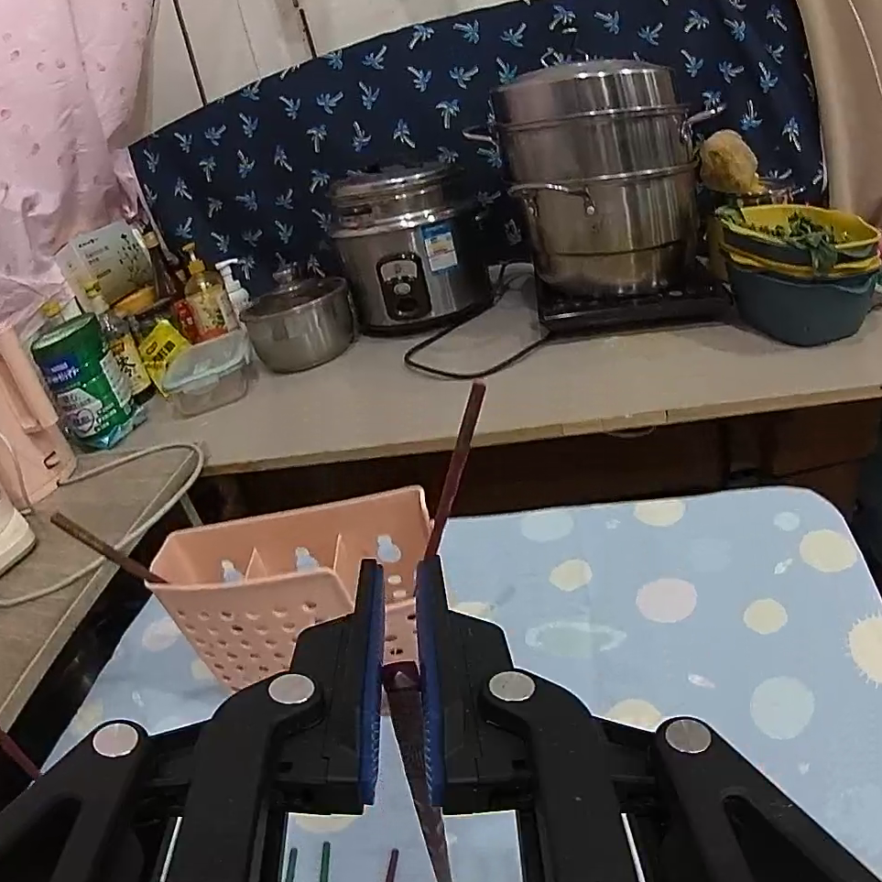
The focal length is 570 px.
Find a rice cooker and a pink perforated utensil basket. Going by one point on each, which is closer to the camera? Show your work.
Rice cooker: pixel (406, 234), depth ≈ 82.6 cm
Pink perforated utensil basket: pixel (238, 630), depth ≈ 34.7 cm
Compare the depths: 34.7 < 82.6
Closer to the camera: pink perforated utensil basket
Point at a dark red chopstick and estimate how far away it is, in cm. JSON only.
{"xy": [477, 390], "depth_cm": 33.0}
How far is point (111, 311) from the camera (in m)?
0.951
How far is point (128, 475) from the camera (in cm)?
68.6
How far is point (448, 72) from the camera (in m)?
0.905
